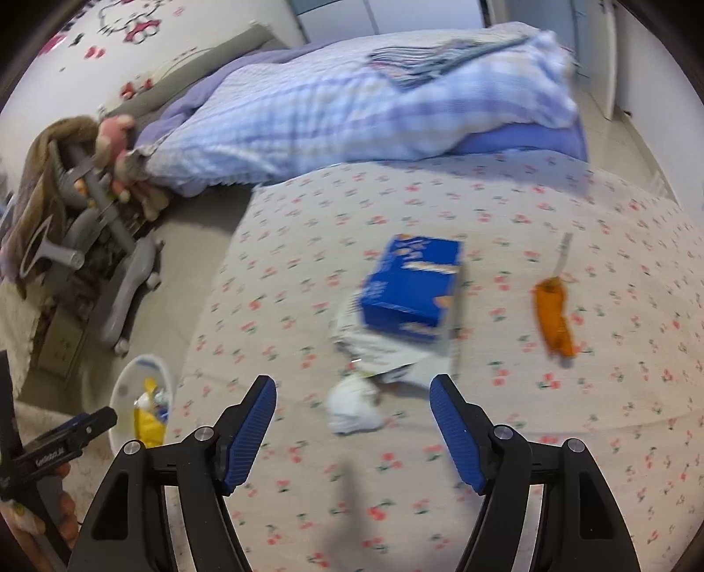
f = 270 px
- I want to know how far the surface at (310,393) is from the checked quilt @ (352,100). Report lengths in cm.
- 38.8 centimeters
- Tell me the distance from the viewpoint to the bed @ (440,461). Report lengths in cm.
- 15.6 centimeters
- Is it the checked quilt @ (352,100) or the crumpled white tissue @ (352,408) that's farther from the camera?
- The checked quilt
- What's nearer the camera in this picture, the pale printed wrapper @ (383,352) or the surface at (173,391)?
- The pale printed wrapper @ (383,352)
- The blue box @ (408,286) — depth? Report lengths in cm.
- 17.8 centimeters
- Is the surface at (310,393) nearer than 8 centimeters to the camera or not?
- Nope
